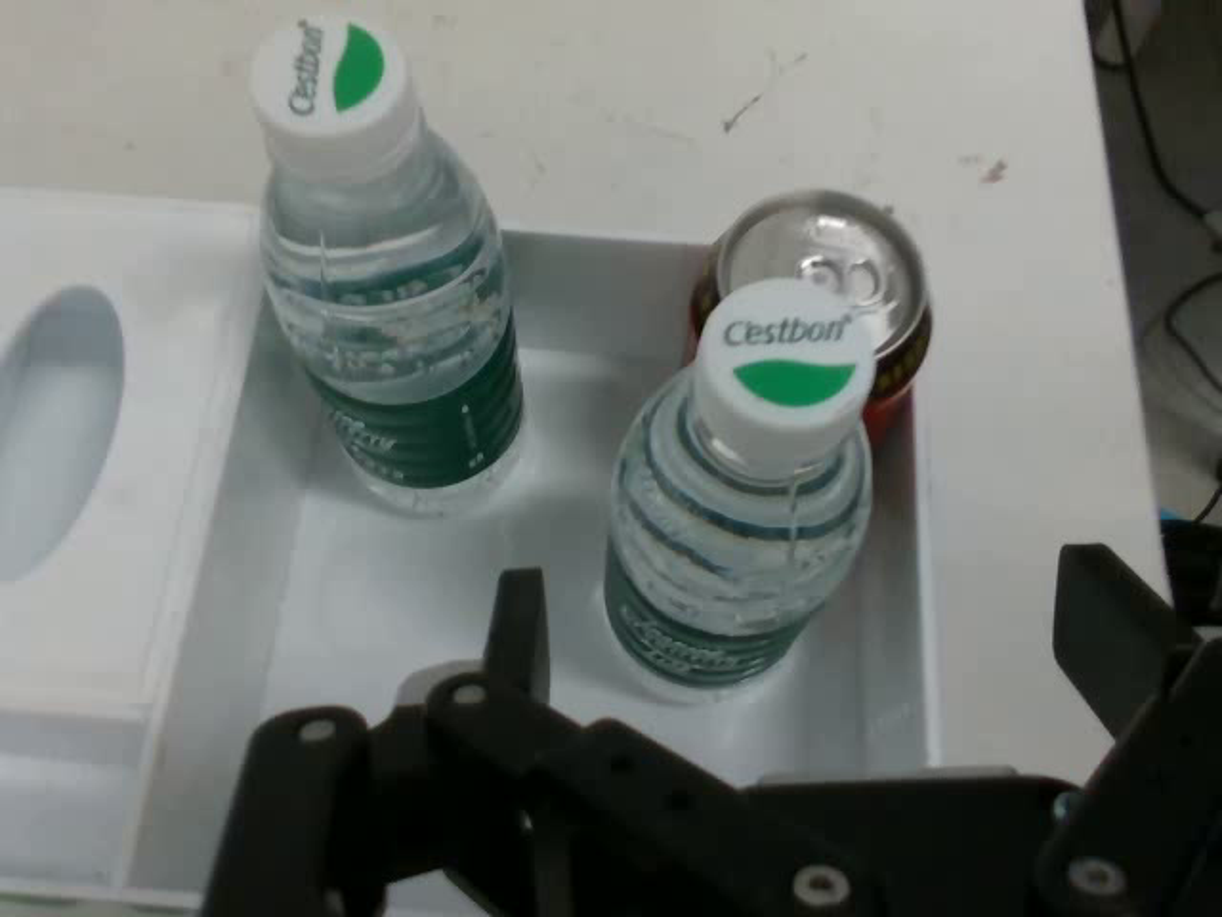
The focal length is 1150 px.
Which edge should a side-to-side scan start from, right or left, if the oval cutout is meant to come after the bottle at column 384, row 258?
right
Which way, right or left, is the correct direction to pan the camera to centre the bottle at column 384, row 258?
left
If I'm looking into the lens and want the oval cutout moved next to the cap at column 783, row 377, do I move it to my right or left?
left
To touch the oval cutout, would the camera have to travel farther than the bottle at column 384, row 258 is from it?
yes
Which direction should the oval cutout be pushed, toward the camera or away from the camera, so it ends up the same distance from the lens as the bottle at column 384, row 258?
toward the camera
